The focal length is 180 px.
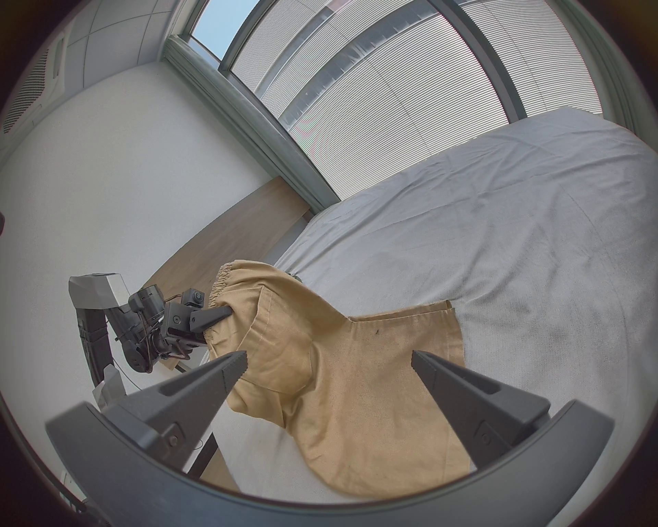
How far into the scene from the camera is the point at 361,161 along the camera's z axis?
1.162 meters

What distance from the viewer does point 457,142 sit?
78.7 centimetres

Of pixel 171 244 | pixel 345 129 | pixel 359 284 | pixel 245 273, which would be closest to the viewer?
pixel 245 273

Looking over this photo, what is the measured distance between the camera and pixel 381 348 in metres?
0.267

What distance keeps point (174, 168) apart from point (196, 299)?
1235 millimetres

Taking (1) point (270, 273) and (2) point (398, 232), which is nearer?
(1) point (270, 273)

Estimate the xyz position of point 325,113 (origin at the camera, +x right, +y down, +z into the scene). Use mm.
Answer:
(-22, -1049, 1013)

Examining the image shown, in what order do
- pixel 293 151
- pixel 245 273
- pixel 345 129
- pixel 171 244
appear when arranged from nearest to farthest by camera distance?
pixel 245 273 → pixel 171 244 → pixel 345 129 → pixel 293 151

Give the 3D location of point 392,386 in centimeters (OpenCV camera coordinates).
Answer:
(9.0, 17.1, 21.0)

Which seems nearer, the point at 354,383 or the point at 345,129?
the point at 354,383

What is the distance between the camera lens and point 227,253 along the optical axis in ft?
3.290

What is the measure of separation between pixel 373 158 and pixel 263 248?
0.987m

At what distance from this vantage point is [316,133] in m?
1.147

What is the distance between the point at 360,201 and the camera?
3.209ft

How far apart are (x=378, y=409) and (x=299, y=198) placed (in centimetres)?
150.2

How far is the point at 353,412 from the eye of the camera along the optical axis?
0.696 feet

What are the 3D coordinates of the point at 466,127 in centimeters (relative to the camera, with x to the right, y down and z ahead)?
(80.8, -79.5, 70.2)

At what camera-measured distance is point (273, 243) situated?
122.0cm

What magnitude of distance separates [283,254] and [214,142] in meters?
1.083

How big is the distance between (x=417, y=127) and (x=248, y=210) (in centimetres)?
123.4

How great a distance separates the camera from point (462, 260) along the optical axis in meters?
0.274

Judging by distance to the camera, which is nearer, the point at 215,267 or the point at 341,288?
the point at 341,288

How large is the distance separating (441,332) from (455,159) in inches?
30.99
